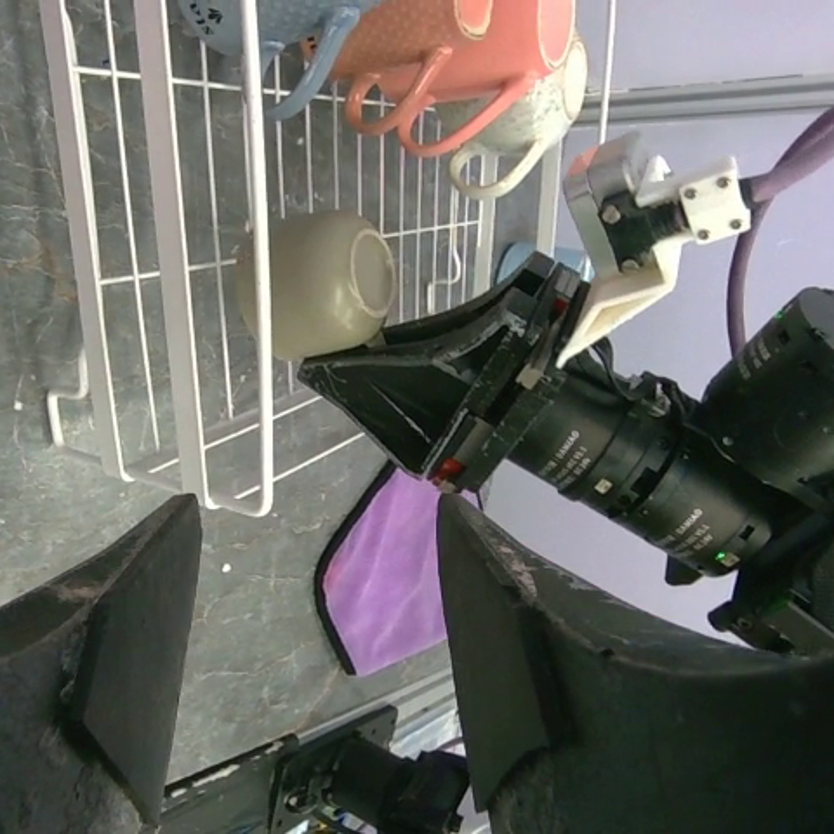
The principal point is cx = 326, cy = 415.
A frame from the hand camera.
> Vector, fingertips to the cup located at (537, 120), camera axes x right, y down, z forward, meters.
(0.143, -0.217, 0.301)
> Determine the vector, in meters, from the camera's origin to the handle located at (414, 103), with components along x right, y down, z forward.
(0.046, -0.166, 0.358)
